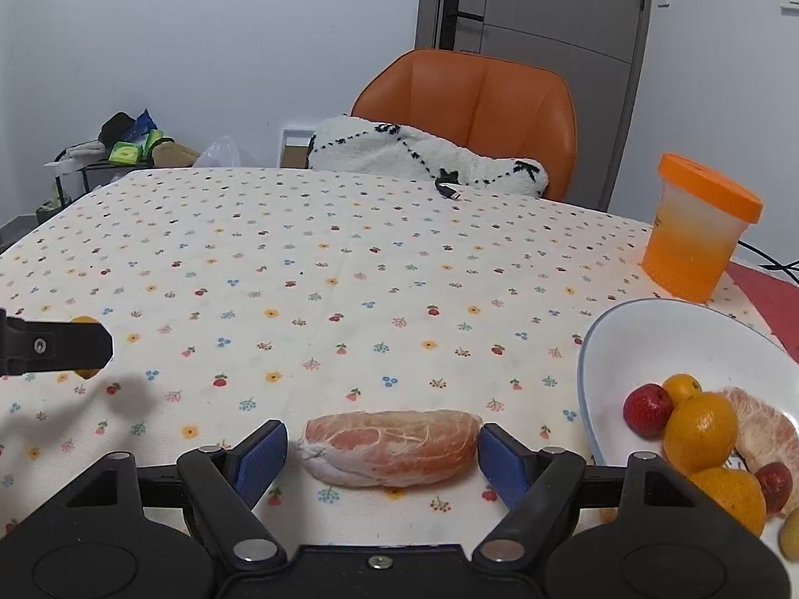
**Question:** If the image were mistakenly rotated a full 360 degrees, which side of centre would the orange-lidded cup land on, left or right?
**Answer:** Right

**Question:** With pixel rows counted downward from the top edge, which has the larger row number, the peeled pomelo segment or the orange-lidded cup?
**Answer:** The peeled pomelo segment

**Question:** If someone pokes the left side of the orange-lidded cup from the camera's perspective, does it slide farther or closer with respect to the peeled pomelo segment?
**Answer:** Farther

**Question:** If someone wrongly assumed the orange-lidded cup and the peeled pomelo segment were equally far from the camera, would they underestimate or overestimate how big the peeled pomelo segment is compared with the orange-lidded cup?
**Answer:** Overestimate

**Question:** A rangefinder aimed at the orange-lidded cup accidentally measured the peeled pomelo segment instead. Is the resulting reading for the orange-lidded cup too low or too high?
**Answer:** Too low

